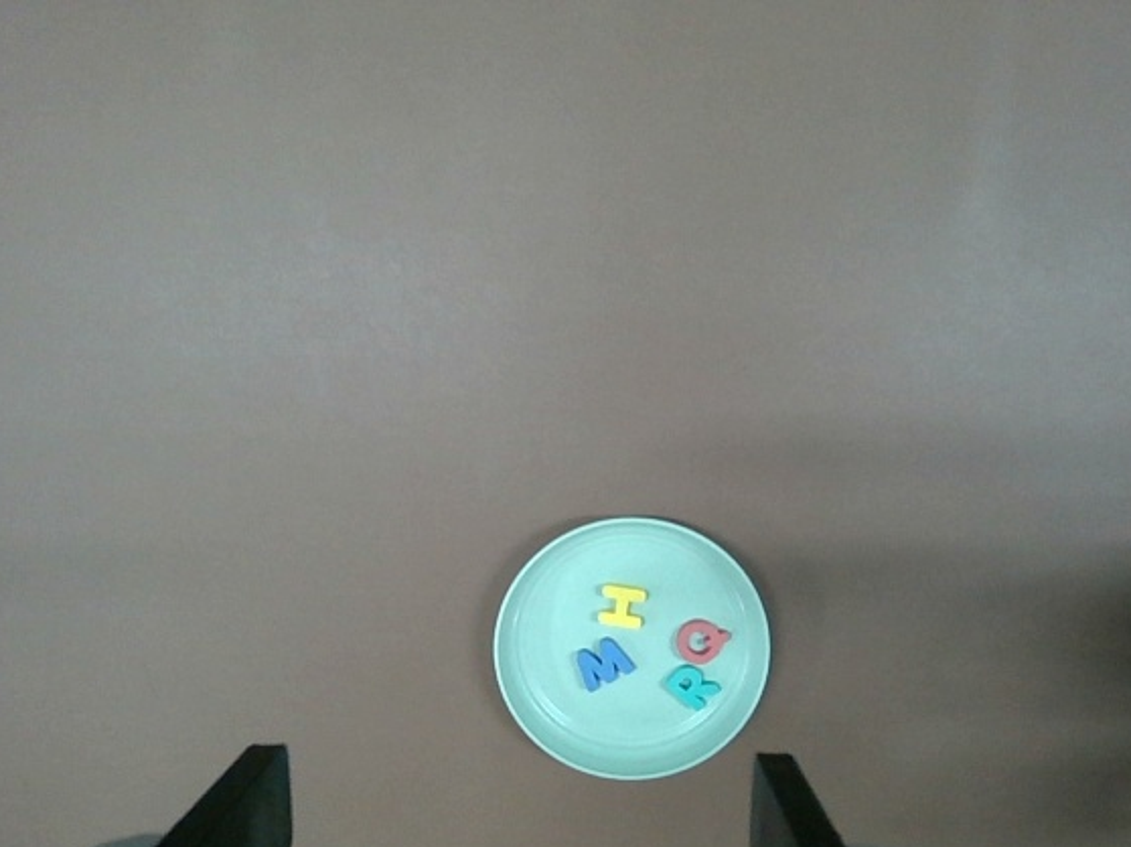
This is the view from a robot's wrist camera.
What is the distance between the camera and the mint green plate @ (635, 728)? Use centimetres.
The camera is 59.7 centimetres from the mint green plate @ (635, 728).

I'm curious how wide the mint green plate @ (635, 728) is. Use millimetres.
198 millimetres

